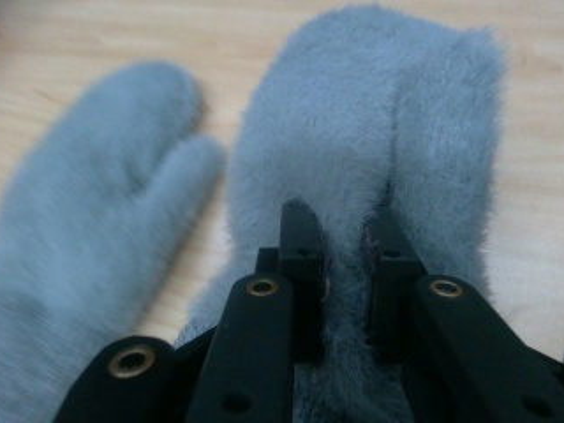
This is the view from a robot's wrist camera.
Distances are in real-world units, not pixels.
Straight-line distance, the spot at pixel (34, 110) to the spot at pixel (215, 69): 132 mm.
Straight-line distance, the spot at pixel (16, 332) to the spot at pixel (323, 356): 143 mm.
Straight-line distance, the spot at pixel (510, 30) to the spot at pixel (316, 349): 282 mm.
